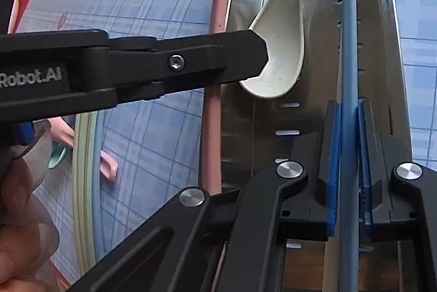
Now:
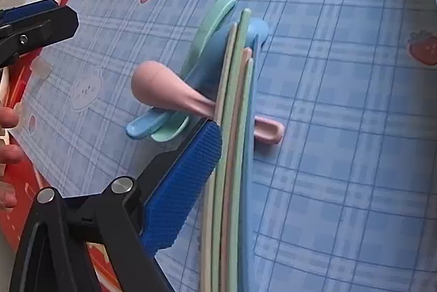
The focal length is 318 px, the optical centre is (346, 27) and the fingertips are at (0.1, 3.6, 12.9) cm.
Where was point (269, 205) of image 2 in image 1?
[115, 233]
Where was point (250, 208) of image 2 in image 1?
[100, 233]
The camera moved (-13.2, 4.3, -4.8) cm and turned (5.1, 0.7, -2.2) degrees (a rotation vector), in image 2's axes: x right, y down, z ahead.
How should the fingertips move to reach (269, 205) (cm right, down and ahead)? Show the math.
Same point in image 1: (115, 233)
Lens distortion: too large to triangulate
Estimated depth ≈ 18.5 cm
Right of the camera ≈ -5.2 cm
Down from the camera ≈ 12.0 cm
From the fingertips = (right, down, depth) - fingertips = (-5.2, 12.0, 18.5) - (0.1, 3.6, 12.9) = (-5.3, 8.4, 5.6) cm
Between the fingers? no
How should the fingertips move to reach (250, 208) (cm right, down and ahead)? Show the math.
Same point in image 1: (100, 233)
Lens distortion: too large to triangulate
Estimated depth ≈ 17.9 cm
Right of the camera ≈ -6.4 cm
Down from the camera ≈ 12.0 cm
From the fingertips = (right, down, depth) - fingertips = (-6.4, 12.0, 17.9) - (0.1, 3.6, 12.9) = (-6.5, 8.4, 5.0) cm
Between the fingers? no
